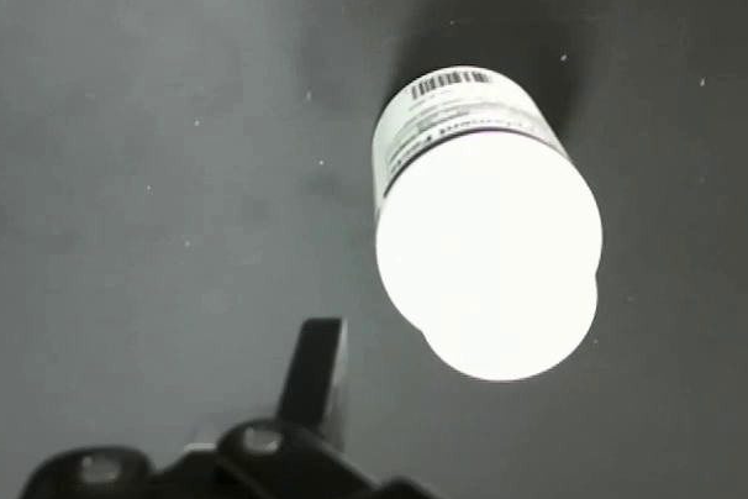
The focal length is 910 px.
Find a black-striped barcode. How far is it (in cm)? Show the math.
Pixel: (440, 79)
Opposite edges: (411, 88), (486, 73)
Span in the image = sqrt((486 - 411)^2 + (88 - 73)^2) = 76 px
True span: about 2.3 cm
Depth = focal length * true span / span in the image = 910 * 2.3 / 76 = 27.5 cm
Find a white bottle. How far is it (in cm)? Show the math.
Pixel: (489, 221)
Opposite edges: (377, 228), (599, 218)
Span in the image = sqrt((599 - 377)^2 + (228 - 218)^2) = 222 px
True span: about 5.3 cm
Depth = focal length * true span / span in the image = 910 * 5.3 / 222 = 21.7 cm
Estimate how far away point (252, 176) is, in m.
0.29
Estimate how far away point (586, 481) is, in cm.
35.7
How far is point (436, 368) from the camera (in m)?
0.33
